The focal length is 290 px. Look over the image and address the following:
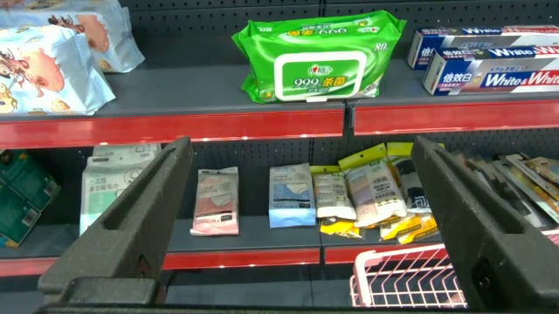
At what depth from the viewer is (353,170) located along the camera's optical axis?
2.558ft

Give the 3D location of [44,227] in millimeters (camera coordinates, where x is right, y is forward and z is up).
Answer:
(-628, 784, -191)

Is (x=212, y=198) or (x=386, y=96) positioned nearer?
(x=386, y=96)

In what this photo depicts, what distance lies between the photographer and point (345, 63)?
34.1cm

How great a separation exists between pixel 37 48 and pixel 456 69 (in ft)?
1.68

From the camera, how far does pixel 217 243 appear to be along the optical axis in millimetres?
700

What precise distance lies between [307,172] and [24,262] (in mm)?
750

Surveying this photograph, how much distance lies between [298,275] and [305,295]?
69mm

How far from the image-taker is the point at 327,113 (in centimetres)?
38.9

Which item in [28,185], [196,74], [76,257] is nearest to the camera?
[76,257]

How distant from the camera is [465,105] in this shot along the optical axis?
393mm

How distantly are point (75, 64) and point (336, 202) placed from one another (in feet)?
1.90

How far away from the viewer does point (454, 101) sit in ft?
1.29

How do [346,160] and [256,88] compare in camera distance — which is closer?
[256,88]

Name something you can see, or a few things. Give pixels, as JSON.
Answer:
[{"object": "pink basket", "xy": [410, 279]}]

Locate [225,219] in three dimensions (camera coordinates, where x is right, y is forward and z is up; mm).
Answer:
(-123, 703, -152)

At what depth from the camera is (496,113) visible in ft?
1.31

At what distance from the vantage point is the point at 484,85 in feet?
1.30
